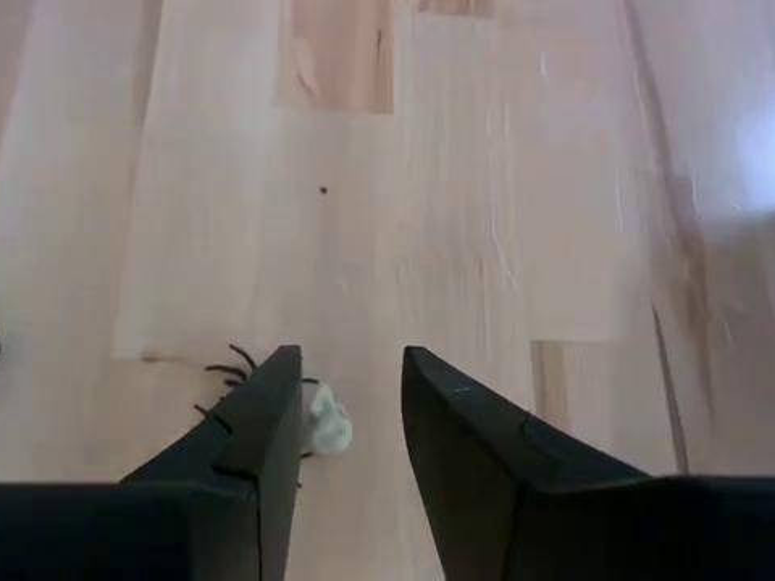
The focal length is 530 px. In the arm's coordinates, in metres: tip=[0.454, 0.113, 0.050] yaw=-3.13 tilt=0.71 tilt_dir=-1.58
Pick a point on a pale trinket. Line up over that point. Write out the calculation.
Pale trinket: pixel (325, 422)
Going straight down, the gripper lands at: (344, 406)
Offset right in the picture ≈ -0.006 m
Offset up in the picture ≈ -0.005 m
Picture right, in the arm's axes = (cos(yaw), sin(yaw)) = (cos(-3.13), sin(-3.13)) = (-1.000, -0.012)
Picture up, in the arm's axes = (-sin(yaw), cos(yaw)) = (0.012, -1.000)
Move = offset right × picture right + offset up × picture up = -0.006 × (-1.000, -0.012) + (-0.005) × (0.012, -1.000) = (0.006, 0.005) m
New position = tip + move = (0.454, 0.113) + (0.006, 0.005) = (0.460, 0.118) m
Distance to move = √(0.006² + 0.005²) = 0.008 m
Lined up to begin with (within 0.02 m)? 0.008 < 0.02, so yes
